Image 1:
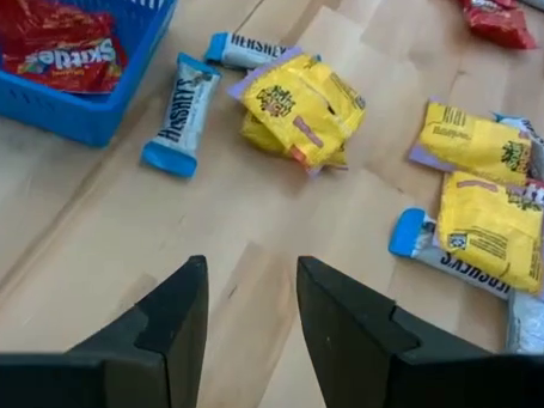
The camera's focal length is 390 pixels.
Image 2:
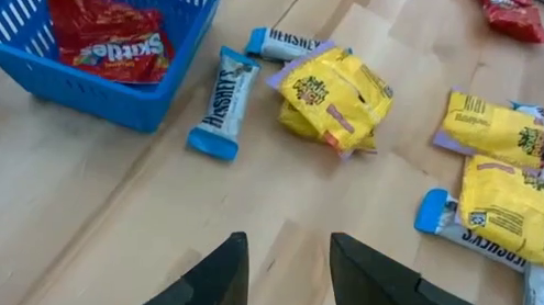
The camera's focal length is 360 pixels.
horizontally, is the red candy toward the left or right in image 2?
left
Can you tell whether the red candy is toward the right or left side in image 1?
left
